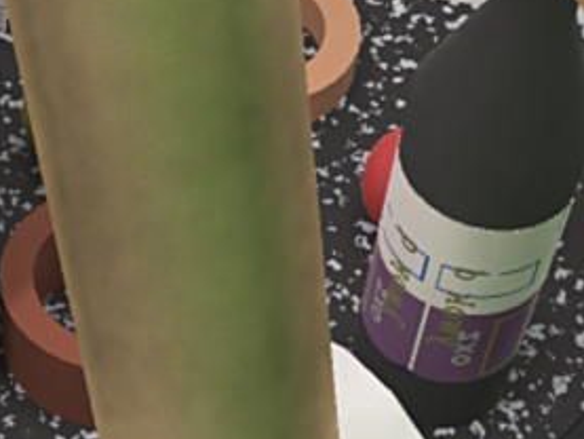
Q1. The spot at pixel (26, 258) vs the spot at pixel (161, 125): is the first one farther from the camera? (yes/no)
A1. Yes.

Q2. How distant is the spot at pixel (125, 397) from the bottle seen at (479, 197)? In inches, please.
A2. Roughly 10.0 inches.

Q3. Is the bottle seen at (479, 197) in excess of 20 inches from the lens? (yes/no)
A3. Yes.

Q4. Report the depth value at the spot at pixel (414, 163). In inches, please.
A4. Estimated at 29.1 inches.

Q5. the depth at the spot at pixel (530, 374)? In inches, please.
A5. Maybe 34.7 inches.

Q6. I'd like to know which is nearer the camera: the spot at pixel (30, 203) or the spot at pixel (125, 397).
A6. The spot at pixel (125, 397), I think.

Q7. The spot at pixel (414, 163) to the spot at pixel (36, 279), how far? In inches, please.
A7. About 8.2 inches, straight-line.

